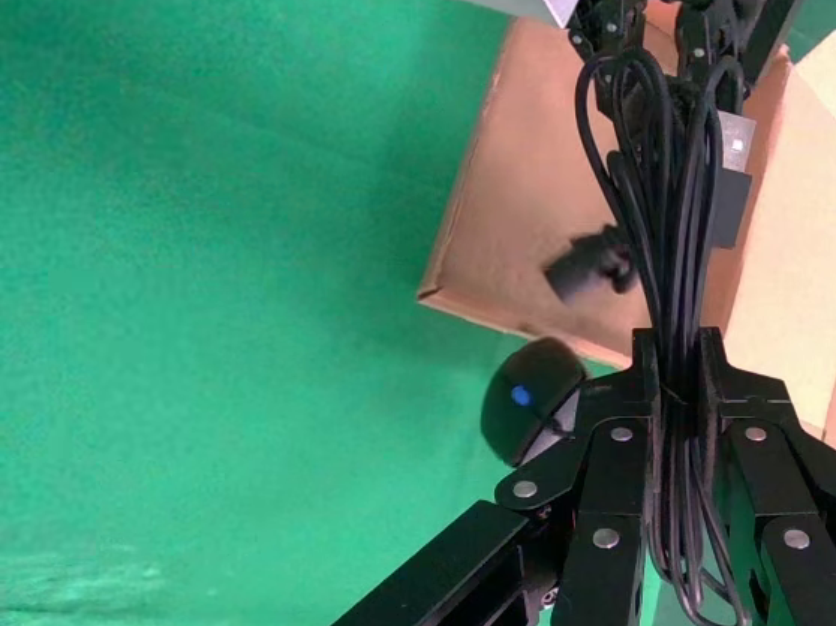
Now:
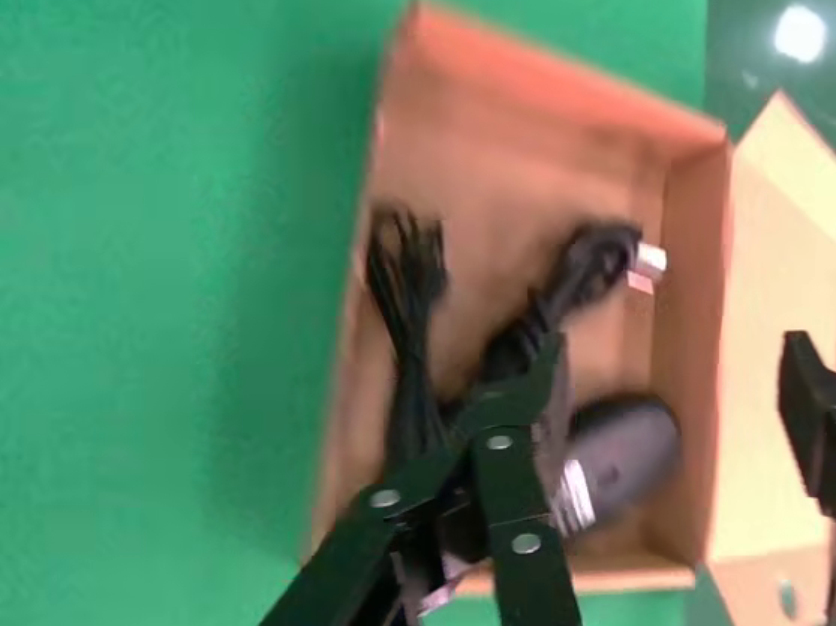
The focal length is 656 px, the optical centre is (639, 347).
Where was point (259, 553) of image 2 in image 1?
[399, 274]
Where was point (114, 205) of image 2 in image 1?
[344, 9]
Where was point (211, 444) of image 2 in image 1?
[380, 189]
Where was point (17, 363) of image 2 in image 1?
[274, 102]
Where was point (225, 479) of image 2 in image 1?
[385, 216]
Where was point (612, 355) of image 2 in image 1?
hidden
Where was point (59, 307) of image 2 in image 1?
[302, 71]
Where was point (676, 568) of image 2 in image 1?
hidden
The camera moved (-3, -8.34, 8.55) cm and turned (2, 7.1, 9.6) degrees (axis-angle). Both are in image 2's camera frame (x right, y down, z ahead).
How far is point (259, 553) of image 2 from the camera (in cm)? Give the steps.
Same point in image 1: (399, 274)
Lens distortion: small
Without the rotation = (399, 274) rotated by (-2, -7.1, -9.6) degrees = (295, 344)
Disparity in y = 344 - 553 = -209 px
Pixels from centre = 344 - 347 = -3 px
Depth = (focal length * move down - pixels from centre * move ahead) / disparity = (656 * (-8.34) - (-3) * 8.55) / (-209) = (-5471.04 - (-25.65)) / (-209) = -5445.39 / (-209) = 26.1 cm
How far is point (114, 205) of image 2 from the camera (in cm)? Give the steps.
Same point in image 1: (344, 9)
Lens distortion: small
Without the rotation = (344, 9) rotated by (-2, -7.1, -9.6) degrees = (191, 78)
Disparity in y = 78 - 205 = -127 px
Pixels from centre = 78 - 347 = -269 px
Depth = (focal length * move down - pixels from centre * move ahead) / disparity = (656 * (-8.34) - (-269) * 8.55) / (-127) = (-5471.04 - (-2299.95)) / (-127) = -3171.09 / (-127) = 25.0 cm
